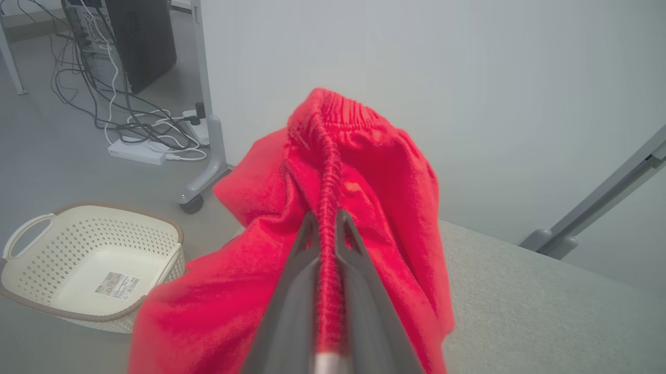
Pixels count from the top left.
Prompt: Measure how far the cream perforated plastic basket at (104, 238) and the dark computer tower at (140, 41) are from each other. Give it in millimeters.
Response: 970

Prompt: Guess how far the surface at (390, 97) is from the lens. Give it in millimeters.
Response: 530

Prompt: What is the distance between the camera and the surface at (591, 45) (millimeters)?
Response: 382

